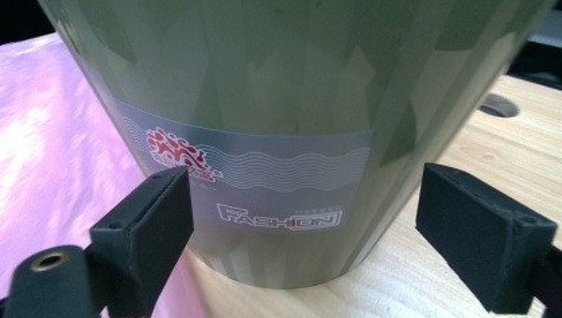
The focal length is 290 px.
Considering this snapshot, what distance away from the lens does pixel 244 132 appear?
0.086 metres

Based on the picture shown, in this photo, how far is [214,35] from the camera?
0.219ft

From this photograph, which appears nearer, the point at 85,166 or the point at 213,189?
the point at 213,189

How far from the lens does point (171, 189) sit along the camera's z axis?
0.255ft

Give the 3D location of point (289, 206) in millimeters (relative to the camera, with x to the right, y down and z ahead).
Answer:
(3, 18, 109)

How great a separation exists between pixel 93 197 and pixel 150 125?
159mm

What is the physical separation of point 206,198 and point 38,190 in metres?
0.202

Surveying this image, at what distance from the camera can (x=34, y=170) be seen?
23.4 centimetres

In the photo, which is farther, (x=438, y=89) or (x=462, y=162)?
(x=462, y=162)

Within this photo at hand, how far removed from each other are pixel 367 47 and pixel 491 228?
0.051 metres

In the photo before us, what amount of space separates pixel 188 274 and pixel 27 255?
0.337 feet

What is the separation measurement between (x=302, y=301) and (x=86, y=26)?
160mm

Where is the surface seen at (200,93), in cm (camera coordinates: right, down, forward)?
(-2.2, -1.8, 7.9)

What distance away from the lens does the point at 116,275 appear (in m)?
0.063

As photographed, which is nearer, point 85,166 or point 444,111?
point 444,111

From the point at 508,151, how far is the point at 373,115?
25.7 centimetres

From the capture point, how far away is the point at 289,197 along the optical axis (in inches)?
4.13

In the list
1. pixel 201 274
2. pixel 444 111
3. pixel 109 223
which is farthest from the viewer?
pixel 201 274

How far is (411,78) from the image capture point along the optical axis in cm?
7.4

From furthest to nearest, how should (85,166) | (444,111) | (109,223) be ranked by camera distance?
(85,166)
(444,111)
(109,223)

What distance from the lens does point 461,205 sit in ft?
0.253

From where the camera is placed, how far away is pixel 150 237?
67 mm

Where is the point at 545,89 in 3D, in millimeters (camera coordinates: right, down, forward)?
(313, -82, 346)
